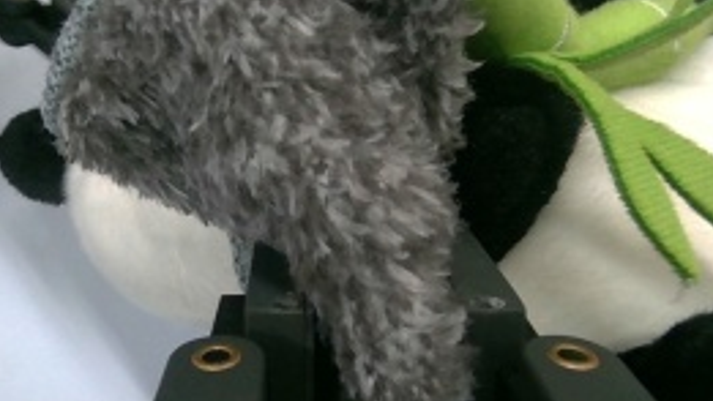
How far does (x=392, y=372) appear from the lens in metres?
0.072

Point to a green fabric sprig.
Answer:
(635,80)

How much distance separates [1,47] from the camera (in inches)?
11.90

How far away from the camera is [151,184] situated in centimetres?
9.6

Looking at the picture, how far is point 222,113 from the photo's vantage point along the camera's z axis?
83 millimetres

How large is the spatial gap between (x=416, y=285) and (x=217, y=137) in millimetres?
35

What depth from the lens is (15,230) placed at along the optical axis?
23.9cm

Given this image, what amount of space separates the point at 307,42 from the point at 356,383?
0.045 metres

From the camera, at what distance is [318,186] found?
0.076 m

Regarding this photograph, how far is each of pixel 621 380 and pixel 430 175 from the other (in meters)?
0.033

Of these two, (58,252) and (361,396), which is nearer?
(361,396)

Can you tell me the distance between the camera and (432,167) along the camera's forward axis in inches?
3.20

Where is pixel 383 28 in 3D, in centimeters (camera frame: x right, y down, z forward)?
(0.4, -2.5, 8.7)

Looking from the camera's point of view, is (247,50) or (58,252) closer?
(247,50)

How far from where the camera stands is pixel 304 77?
8.0 cm

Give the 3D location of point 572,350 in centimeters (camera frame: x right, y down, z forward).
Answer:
(2.6, 1.9, 7.5)
